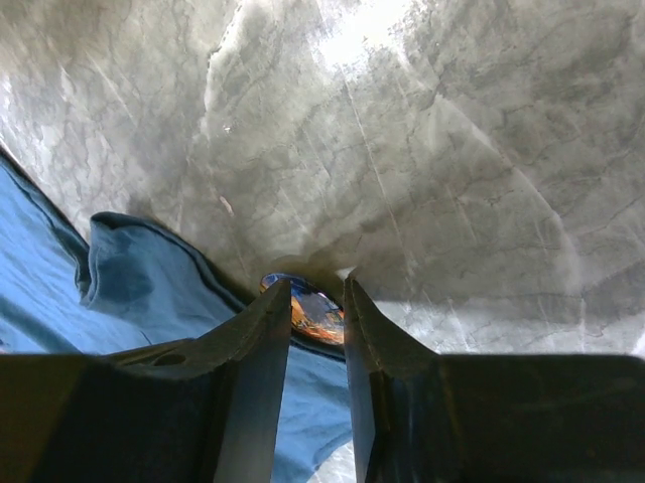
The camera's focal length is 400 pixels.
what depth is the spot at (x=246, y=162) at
13.8 centimetres

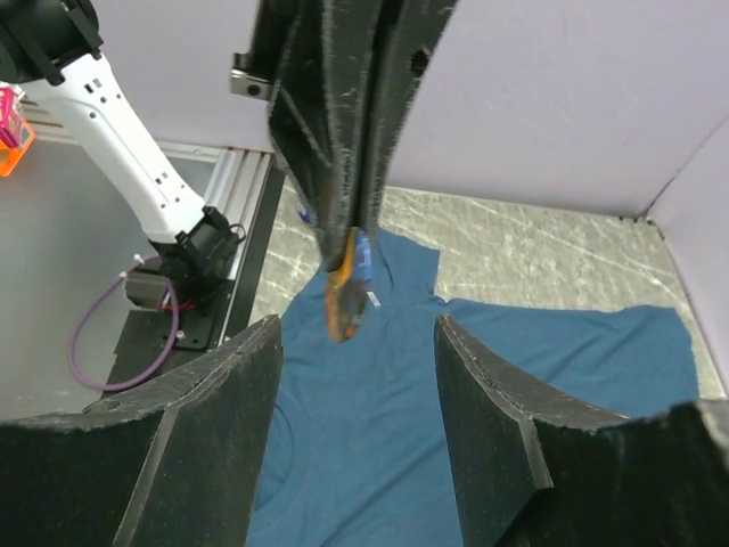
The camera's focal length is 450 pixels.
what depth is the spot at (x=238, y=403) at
10.2 centimetres

